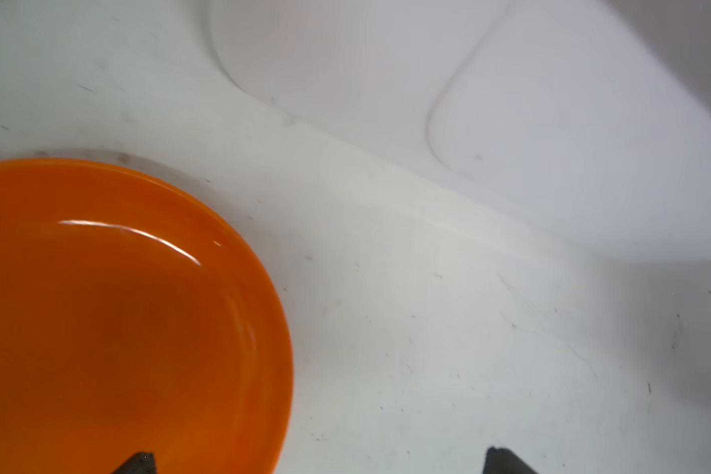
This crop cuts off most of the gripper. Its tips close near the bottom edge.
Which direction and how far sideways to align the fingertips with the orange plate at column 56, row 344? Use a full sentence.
The left/right gap between the gripper fingers and the orange plate at column 56, row 344 measures 98 millimeters to the left.
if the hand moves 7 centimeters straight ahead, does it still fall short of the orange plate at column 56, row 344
nope
